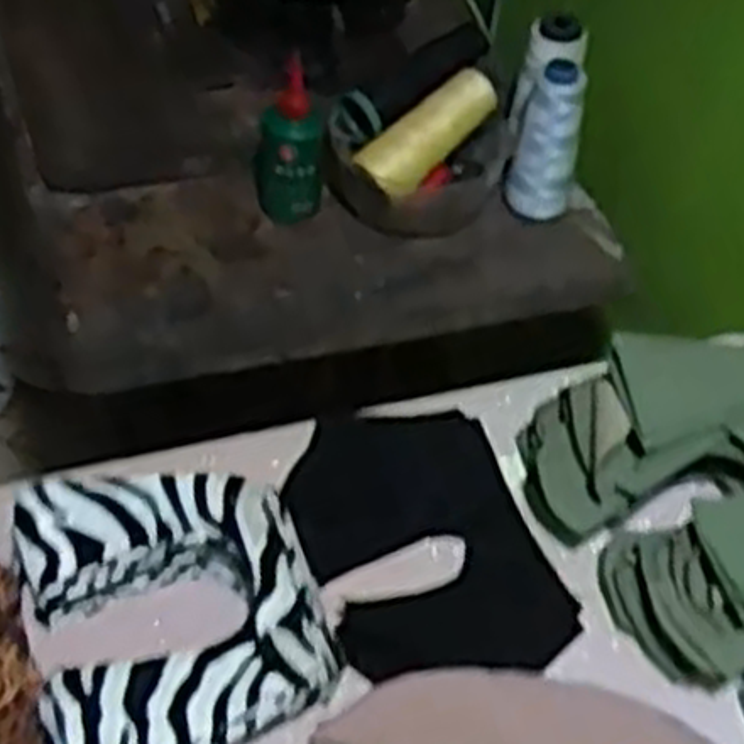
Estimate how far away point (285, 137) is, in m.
0.851
